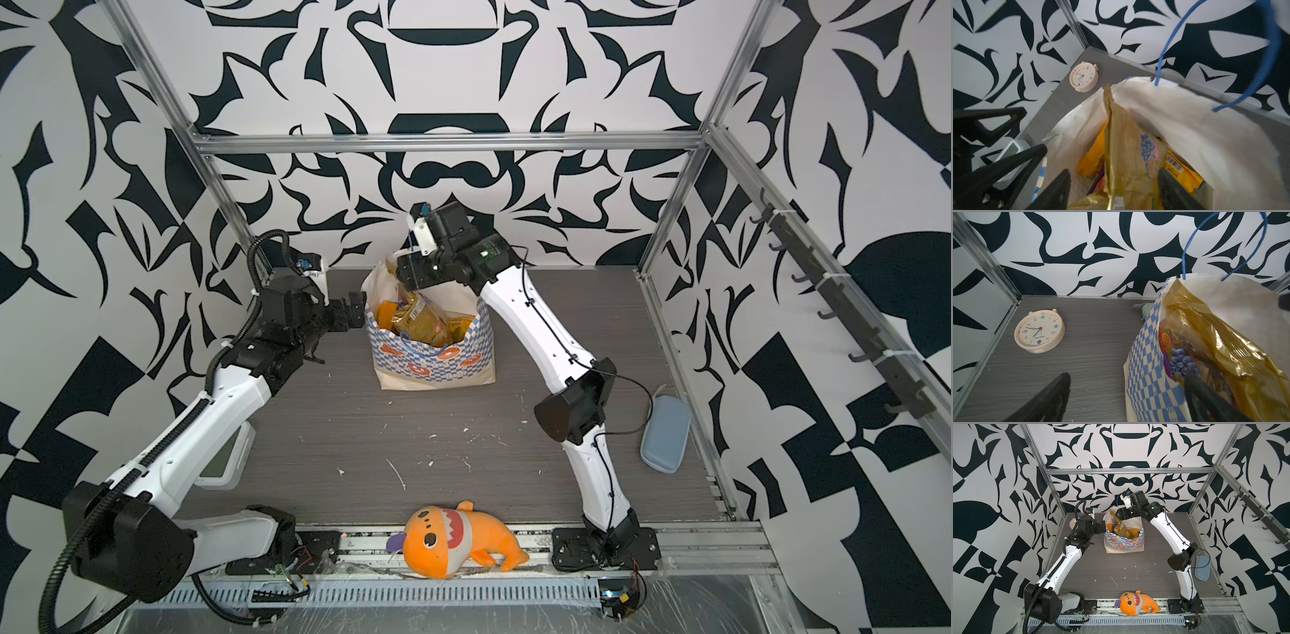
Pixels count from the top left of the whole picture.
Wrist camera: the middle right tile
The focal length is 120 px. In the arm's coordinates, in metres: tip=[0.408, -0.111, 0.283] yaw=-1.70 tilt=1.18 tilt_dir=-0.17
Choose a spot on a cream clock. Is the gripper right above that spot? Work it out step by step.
Cream clock: at (1039, 331)
Spot straight below the gripper: (1112, 407)
Gap right in the picture ≈ -0.232 m
Gap up in the picture ≈ 0.171 m
Picture right, in the arm's axes = (cos(yaw), sin(yaw)) = (cos(-1.70), sin(-1.70)) = (-0.129, -0.992)
Picture up, in the arm's axes = (-sin(yaw), cos(yaw)) = (0.992, -0.129)
Move = gap right * picture right + gap up * picture up = -0.232 * (-0.129, -0.992) + 0.171 * (0.992, -0.129) = (0.200, 0.208) m
Target = tip + move = (0.408, -0.111) + (0.200, 0.208) = (0.608, 0.097) m
Length of the move = sqrt(0.200^2 + 0.208^2) = 0.289 m
Lined up (within 0.02 m)? 0.289 >= 0.02, so no
